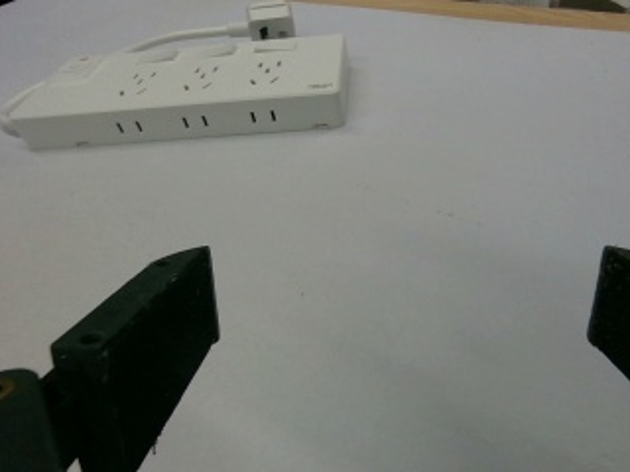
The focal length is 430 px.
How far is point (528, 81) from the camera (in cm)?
28.7
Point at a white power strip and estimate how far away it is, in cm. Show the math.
Location: (258, 85)
Opposite edges: (19, 104), (345, 80)
Size in the image = √((345 − 19)² + (104 − 80)²) = 327 px
Actual size ≈ 21.6 cm
Depth = focal length × actual size / size in the image = 430 × 21.6 / 327 = 28.4 cm
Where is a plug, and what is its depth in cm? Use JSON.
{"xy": [270, 24], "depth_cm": 33.3}
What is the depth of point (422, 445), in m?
0.138
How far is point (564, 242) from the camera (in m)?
0.189
